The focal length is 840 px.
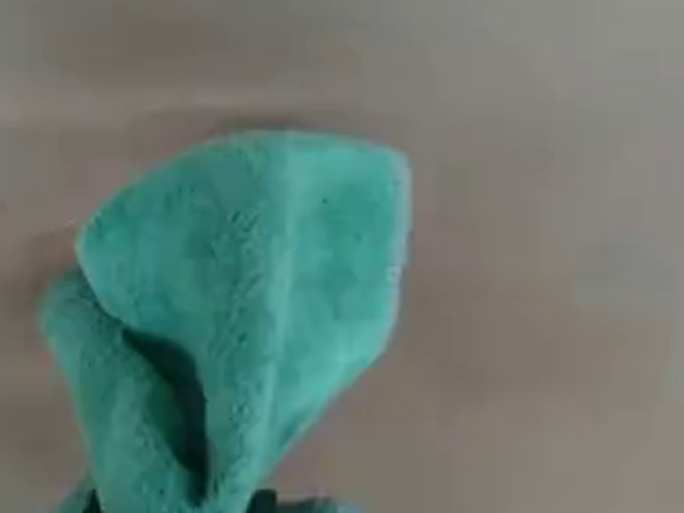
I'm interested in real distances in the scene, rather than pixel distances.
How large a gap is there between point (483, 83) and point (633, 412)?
0.155 meters

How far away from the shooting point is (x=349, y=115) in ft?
0.908

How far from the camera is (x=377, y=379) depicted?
322 millimetres

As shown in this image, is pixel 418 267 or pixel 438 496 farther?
pixel 438 496

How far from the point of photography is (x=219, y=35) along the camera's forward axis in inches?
10.15

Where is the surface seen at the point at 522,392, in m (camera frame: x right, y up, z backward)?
(0.069, -0.053, -0.337)

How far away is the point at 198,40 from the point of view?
25.7 centimetres

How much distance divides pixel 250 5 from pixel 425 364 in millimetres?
148

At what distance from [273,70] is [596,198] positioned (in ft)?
0.406

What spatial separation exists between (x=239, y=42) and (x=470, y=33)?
0.241 ft

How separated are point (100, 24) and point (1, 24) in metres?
0.030

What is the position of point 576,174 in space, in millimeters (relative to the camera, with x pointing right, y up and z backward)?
(80, 28, -302)

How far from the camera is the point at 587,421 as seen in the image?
0.349 m

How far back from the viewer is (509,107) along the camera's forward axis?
0.286 metres

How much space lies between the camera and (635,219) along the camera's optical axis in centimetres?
31.4

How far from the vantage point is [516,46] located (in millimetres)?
278

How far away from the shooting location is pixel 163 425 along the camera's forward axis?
131 mm

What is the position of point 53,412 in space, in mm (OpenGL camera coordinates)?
(-108, -59, -302)
